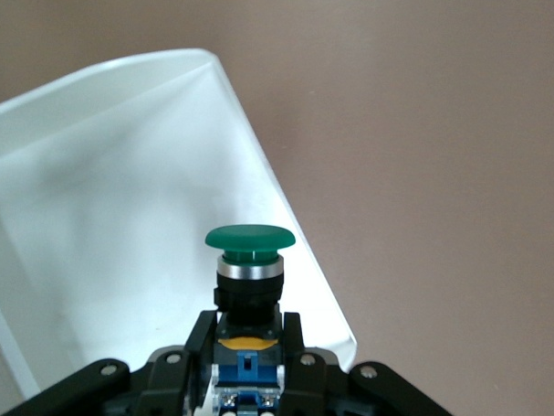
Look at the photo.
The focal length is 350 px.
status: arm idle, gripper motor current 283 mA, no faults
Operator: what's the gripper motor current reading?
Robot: 283 mA
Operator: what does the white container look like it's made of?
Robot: Probably smooth plastic
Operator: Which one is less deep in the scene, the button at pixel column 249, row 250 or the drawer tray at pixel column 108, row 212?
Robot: The button
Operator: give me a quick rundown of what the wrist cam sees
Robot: The gripper is holding a push button with a green mushroom-shaped cap, a silver collar and a black, blue and yellow body. Behind it is a white open container on the left, and the rest of the view is a plain brownish surface.
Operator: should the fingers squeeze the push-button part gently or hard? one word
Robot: Gently
